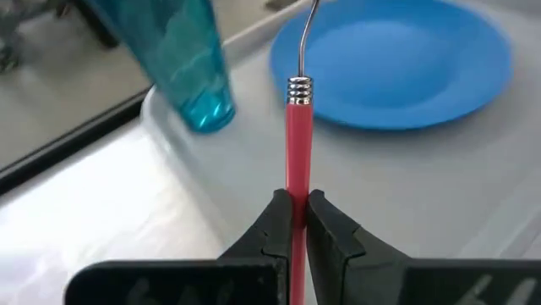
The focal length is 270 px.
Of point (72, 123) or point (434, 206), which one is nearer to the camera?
point (434, 206)

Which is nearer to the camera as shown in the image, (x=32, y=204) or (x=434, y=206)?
(x=434, y=206)

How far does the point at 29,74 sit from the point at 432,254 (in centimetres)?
266.5

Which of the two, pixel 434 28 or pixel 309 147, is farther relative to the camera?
pixel 434 28

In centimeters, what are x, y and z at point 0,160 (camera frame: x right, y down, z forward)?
(-147.7, 3.0, 147.1)

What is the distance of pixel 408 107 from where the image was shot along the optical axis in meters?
0.266

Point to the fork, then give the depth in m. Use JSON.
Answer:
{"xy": [297, 152], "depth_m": 0.100}

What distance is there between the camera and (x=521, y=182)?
0.215 m

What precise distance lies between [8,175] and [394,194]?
0.380 metres

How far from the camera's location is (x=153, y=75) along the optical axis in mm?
224

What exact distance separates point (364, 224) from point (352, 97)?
138mm

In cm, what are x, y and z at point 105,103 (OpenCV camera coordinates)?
(-101.4, -30.9, 164.3)

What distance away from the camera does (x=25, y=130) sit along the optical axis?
1.603m

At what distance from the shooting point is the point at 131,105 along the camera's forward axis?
329 millimetres

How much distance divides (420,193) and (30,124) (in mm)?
2130

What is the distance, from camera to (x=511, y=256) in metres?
0.186

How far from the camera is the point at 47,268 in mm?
229

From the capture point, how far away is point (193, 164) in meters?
0.268
